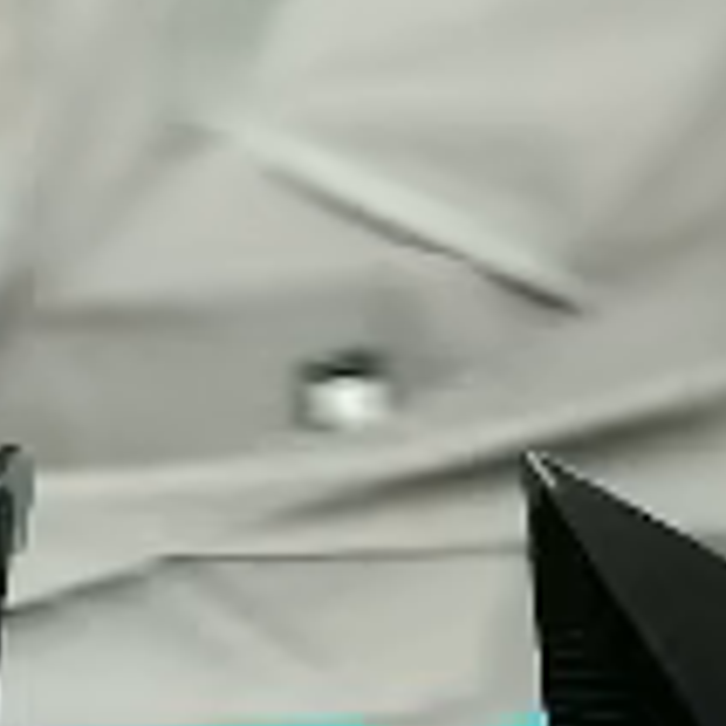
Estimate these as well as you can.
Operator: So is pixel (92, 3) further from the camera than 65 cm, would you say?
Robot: no
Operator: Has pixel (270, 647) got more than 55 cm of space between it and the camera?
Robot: no
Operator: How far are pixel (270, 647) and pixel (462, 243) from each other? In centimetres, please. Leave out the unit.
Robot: 9.7
